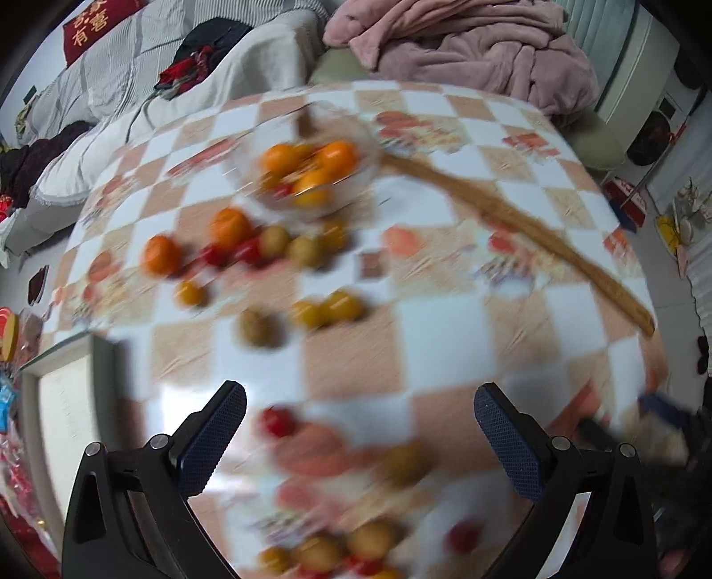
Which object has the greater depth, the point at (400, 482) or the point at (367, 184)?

The point at (367, 184).

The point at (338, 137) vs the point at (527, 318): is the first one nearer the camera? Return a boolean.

False

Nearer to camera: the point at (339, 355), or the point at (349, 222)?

The point at (339, 355).

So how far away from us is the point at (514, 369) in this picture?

16.4 cm.

